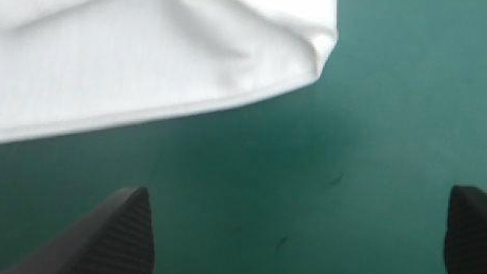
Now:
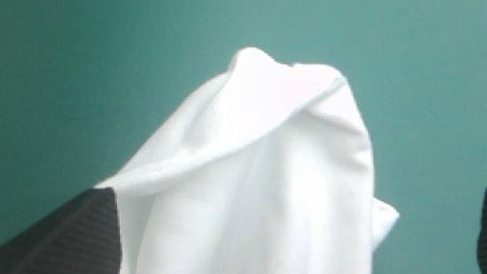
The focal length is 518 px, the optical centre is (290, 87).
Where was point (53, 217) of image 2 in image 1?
on the gripper
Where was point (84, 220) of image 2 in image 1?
on the gripper
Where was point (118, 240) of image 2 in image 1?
on the gripper
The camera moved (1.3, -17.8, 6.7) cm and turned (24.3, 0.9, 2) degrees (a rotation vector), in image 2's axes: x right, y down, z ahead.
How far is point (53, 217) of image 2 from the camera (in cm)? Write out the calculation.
Match in image 1: it moves with the camera, so can't triangulate
Depth ≈ 10.2 cm
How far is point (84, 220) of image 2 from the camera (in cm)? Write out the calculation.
Match in image 1: it moves with the camera, so can't triangulate
Depth ≈ 10.4 cm
